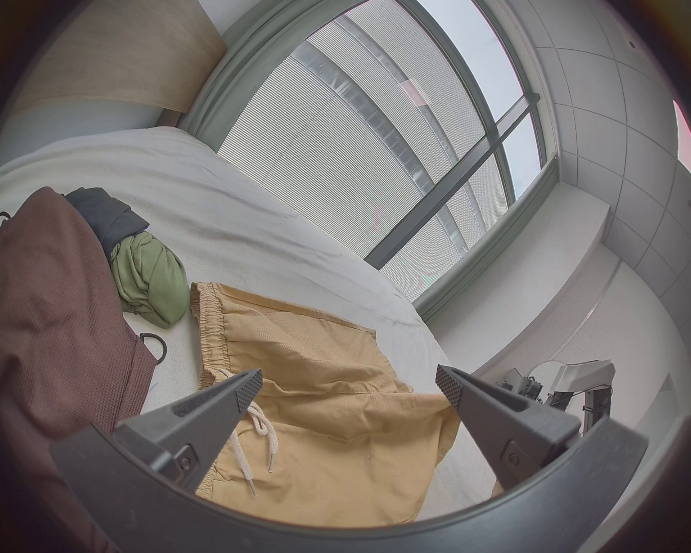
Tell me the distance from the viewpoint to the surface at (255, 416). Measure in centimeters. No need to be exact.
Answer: 16 centimeters
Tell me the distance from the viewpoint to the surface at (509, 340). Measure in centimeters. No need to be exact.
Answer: 141 centimeters
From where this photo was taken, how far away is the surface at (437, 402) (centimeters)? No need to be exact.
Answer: 25 centimeters
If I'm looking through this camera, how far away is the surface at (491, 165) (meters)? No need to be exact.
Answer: 1.28 meters
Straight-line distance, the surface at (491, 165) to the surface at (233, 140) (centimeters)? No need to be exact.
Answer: 205 centimeters
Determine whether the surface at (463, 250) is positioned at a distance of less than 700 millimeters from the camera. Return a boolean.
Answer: false
